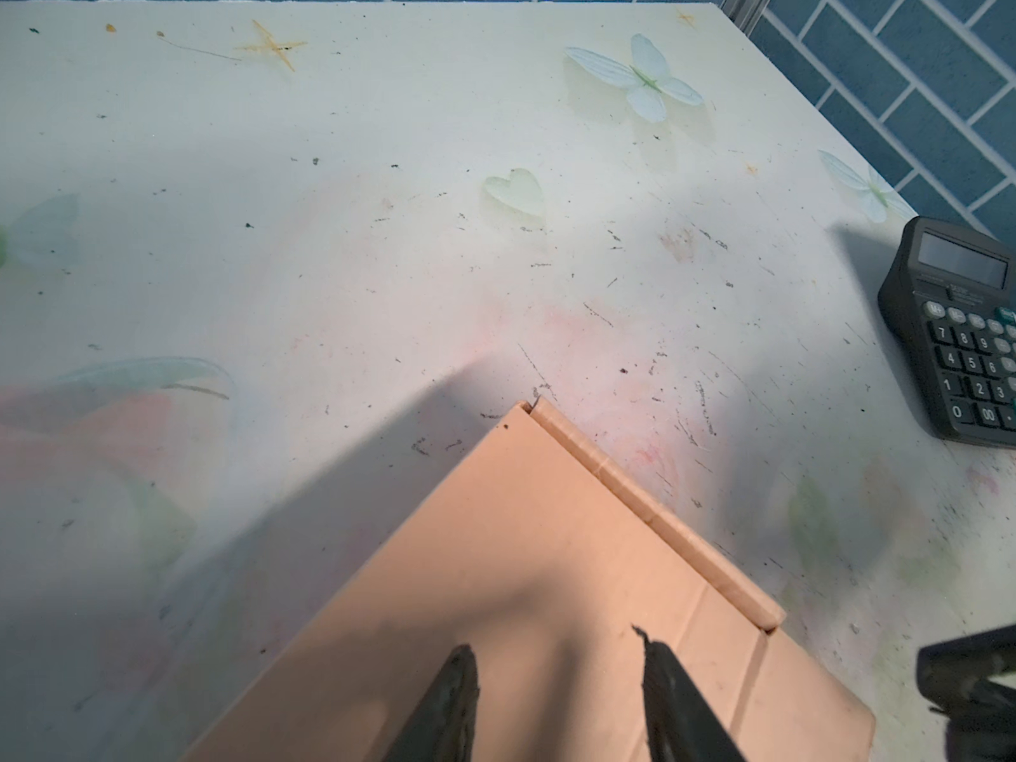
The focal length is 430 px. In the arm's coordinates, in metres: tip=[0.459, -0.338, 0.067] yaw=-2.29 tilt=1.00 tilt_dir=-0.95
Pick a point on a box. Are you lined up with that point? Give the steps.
Box: pixel (538, 557)
Where the gripper would land if it went straight down: (537, 664)
Offset right in the picture ≈ -0.001 m
Offset up in the picture ≈ 0.023 m
Picture right, in the arm's axes = (cos(yaw), sin(yaw)) = (cos(-2.29), sin(-2.29)) = (-0.659, -0.752)
Picture up, in the arm's axes = (-sin(yaw), cos(yaw)) = (0.752, -0.659)
Move = offset right · picture right + offset up · picture up = -0.001 · (-0.659, -0.752) + 0.023 · (0.752, -0.659) = (0.018, -0.014) m
Target = tip + move = (0.459, -0.338) + (0.018, -0.014) = (0.477, -0.352) m
Distance to move = √(0.018² + (-0.014)²) = 0.023 m
Lined up (within 0.02 m)? 0.023 ≥ 0.02, so no
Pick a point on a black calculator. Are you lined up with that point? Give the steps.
Black calculator: pixel (945, 292)
Where the gripper would land if it went straight down: (537, 664)
Offset right in the picture ≈ 0.302 m
Offset up in the picture ≈ 0.215 m
Picture right, in the arm's axes = (cos(yaw), sin(yaw)) = (cos(-2.29), sin(-2.29)) = (-0.659, -0.752)
Picture up, in the arm's axes = (-sin(yaw), cos(yaw)) = (0.752, -0.659)
Move = offset right · picture right + offset up · picture up = 0.302 · (-0.659, -0.752) + 0.215 · (0.752, -0.659) = (-0.037, -0.369) m
Target = tip + move = (0.459, -0.338) + (-0.037, -0.369) = (0.422, -0.707) m
Distance to move = √((-0.037)² + (-0.369)²) = 0.371 m
Lined up (within 0.02 m)? 0.371 ≥ 0.02, so no
